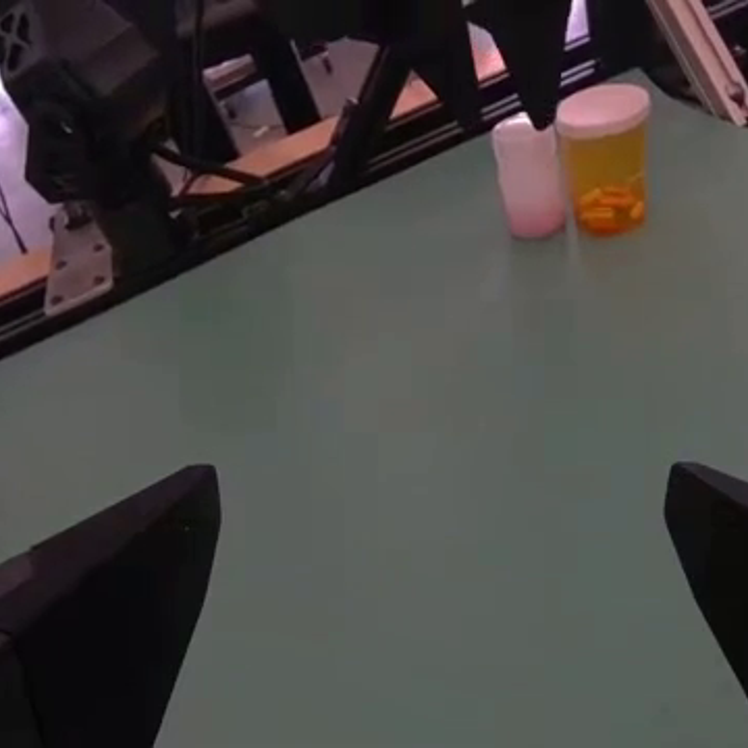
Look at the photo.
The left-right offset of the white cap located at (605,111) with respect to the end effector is 0.10m to the right.
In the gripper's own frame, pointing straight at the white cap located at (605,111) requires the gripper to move up.
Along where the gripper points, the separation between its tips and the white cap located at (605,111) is 0.26m.
